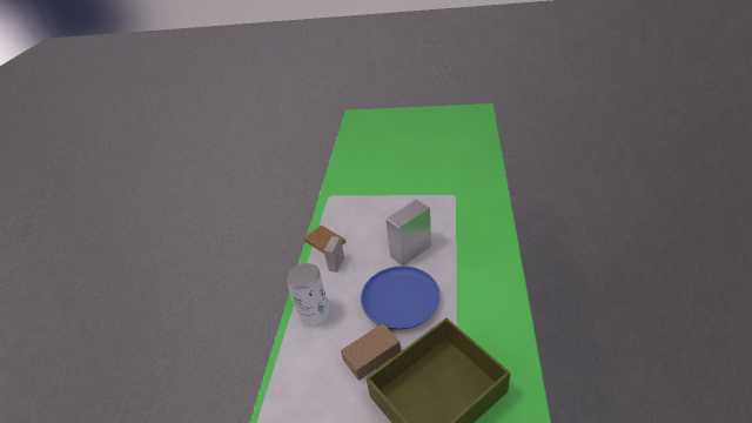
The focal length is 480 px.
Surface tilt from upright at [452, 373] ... 90°
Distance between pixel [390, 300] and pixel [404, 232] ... 14.5 cm
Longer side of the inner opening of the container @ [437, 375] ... 17.7 cm
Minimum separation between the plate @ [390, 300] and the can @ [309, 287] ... 6.6 cm
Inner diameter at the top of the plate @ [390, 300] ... 15.7 cm
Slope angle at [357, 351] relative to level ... 0°
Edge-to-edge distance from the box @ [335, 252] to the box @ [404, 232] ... 10.7 cm
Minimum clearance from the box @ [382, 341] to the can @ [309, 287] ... 9.8 cm
